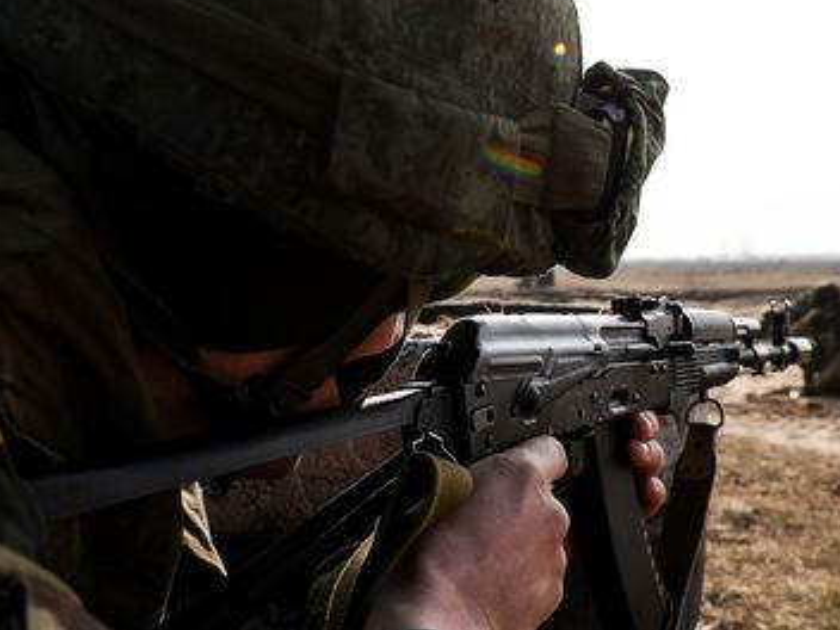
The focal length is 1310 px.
- At what distance from the camera does the rifle sling at pixel column 686, row 607 appear? A rough figure will do.
- 83 cm
